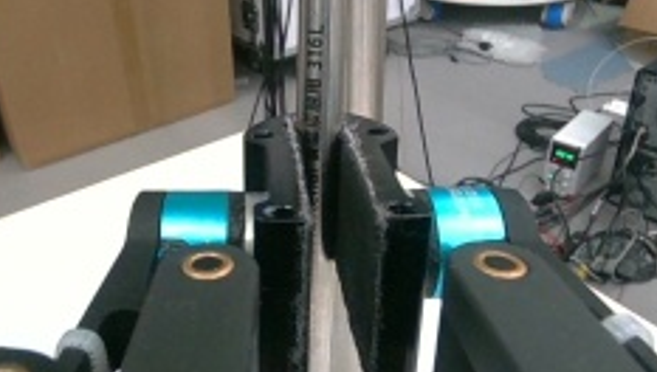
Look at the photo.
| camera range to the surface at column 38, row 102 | 168.9 centimetres |
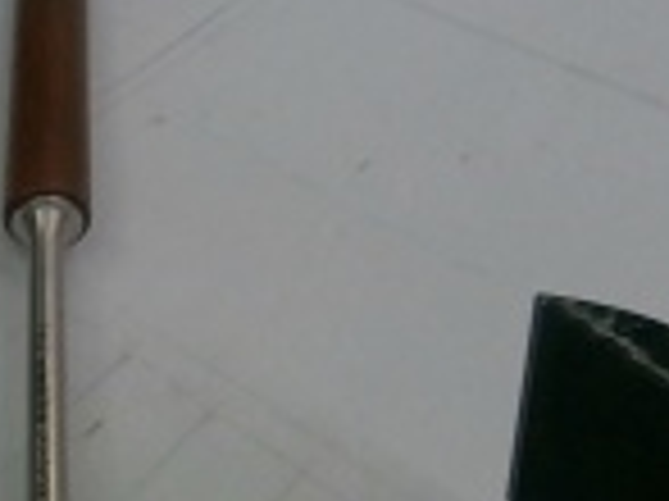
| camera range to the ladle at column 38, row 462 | 15.3 centimetres |
